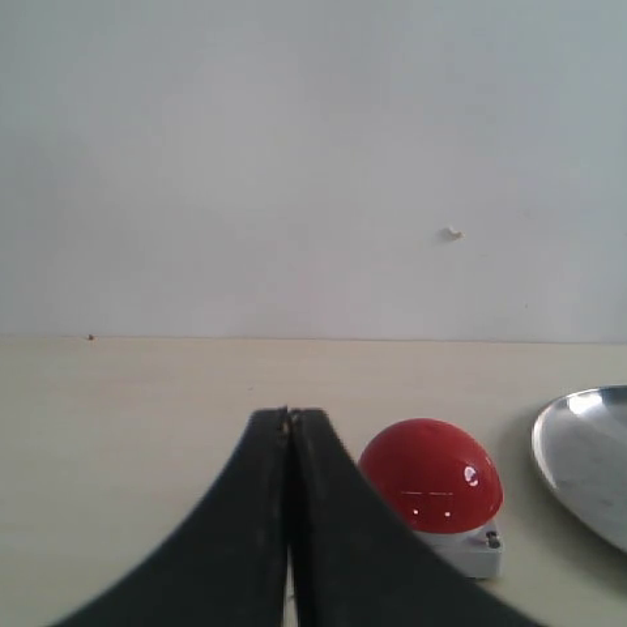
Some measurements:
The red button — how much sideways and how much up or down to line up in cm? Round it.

9cm right, then 18cm down

